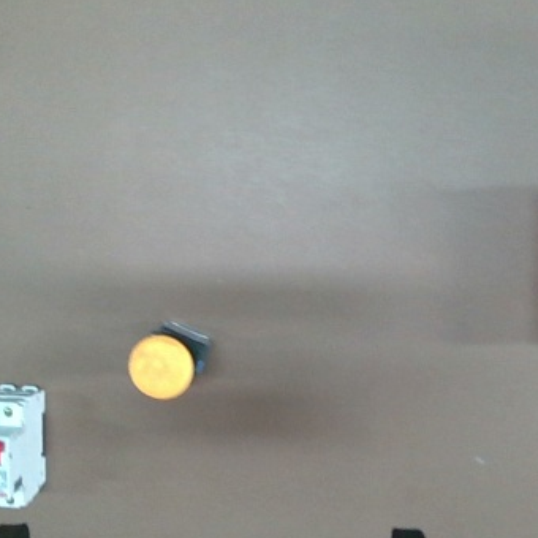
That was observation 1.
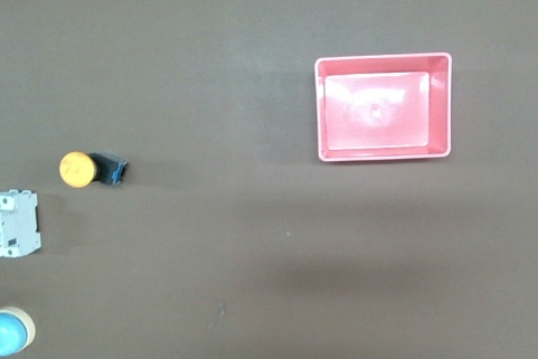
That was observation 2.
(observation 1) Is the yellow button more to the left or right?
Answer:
Left.
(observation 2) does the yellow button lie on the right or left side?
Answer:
Left.
